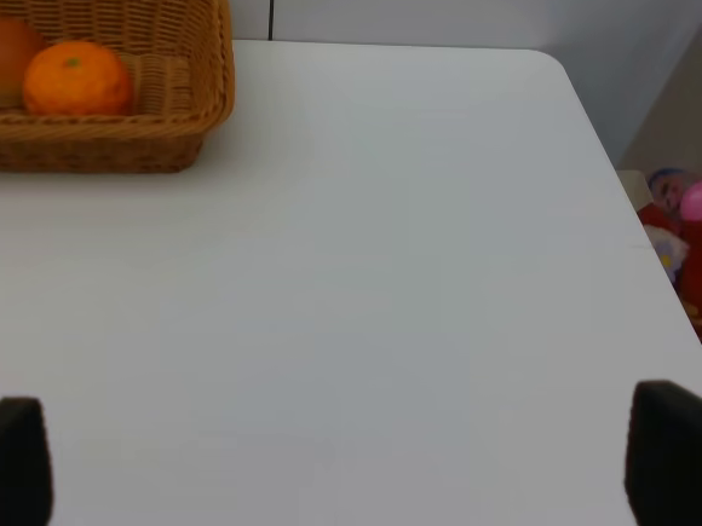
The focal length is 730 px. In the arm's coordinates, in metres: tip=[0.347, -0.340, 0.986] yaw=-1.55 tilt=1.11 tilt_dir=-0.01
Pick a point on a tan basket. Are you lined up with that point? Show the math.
Tan basket: pixel (188, 139)
Going straight down, the gripper lands: below the image
Offset right in the image: about -0.076 m
Offset up in the image: about 0.321 m
Image right, in the arm's axes = (cos(yaw), sin(yaw)) = (cos(-1.55), sin(-1.55)) = (0.021, -1.000)
Image up, in the arm's axes = (-sin(yaw), cos(yaw)) = (1.000, 0.021)
Move = offset right * image right + offset up * image up = -0.076 * (0.021, -1.000) + 0.321 * (1.000, 0.021) = (0.319, 0.083) m
Target = tip + move = (0.347, -0.340) + (0.319, 0.083) = (0.666, -0.257) m
Length of the move = sqrt(0.319^2 + 0.083^2) = 0.330 m
Lined up (within 0.02 m)? 0.330 >= 0.02, so no
